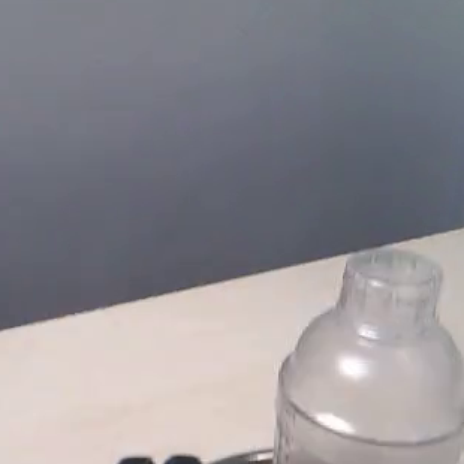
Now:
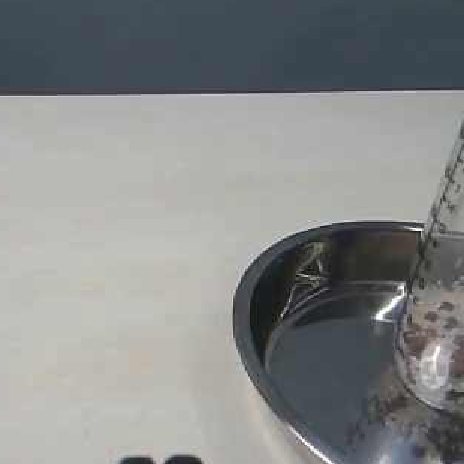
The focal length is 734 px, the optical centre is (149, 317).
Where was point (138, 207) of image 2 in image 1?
[22, 461]
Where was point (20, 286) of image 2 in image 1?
out of view
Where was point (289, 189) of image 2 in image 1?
[164, 406]
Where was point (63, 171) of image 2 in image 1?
out of view
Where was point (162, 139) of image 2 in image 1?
[39, 372]
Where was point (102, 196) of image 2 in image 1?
out of view
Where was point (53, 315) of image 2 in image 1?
out of view
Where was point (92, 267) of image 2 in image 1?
out of view
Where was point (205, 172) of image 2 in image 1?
[84, 404]
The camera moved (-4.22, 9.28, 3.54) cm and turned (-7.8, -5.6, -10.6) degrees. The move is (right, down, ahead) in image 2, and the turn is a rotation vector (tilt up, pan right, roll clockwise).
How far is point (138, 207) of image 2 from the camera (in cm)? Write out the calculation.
Same point in image 1: (22, 461)
Lens distortion: small
Without the rotation = (22, 461) rotated by (7.8, 5.6, 10.6) degrees = (81, 340)
Disparity in y = 340 − 207 = 133 px
Pixels from centre = 340 − 317 = 23 px
Depth = (focal length × move down − pixels from centre × move ahead) / disparity = (734 × 9.28 − 23 × 3.54) / 133 = (6811.52 − 81.42) / 133 = 6730.1 / 133 = 50.6 cm
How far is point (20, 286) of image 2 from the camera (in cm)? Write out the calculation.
Same point in image 1: out of view, so can't triangulate
Depth ≈ 42.4 cm
